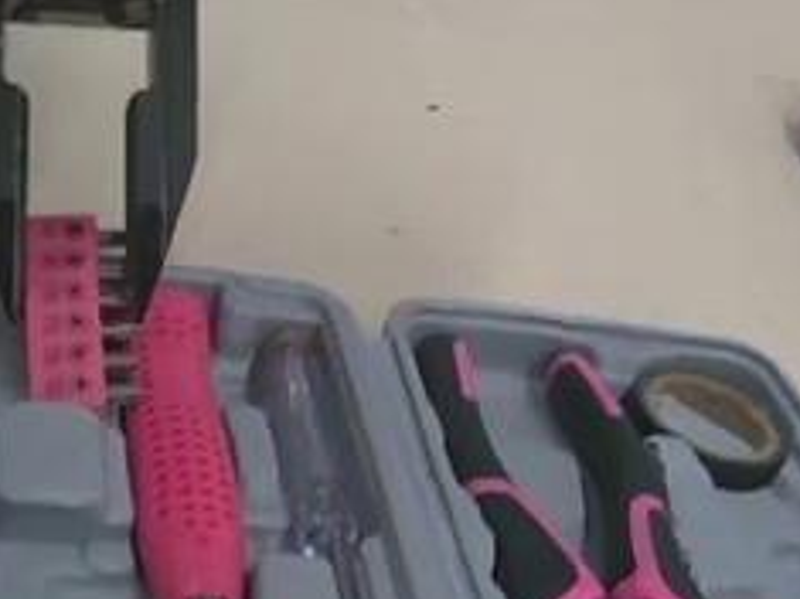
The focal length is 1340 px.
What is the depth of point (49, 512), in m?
0.254
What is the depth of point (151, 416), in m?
0.280
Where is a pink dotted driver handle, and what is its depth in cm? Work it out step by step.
Position in the image: (188, 519)
Endpoints: (129, 462), (231, 452)
Apparent size = sqrt((231 - 129)**2 + (462 - 452)**2) = 102 px
Actual size ~ 2.1 cm
Distance from the camera = focal length * actual size / apparent size = 1340 * 2.1 / 102 = 27.6 cm
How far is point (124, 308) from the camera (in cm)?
30.1
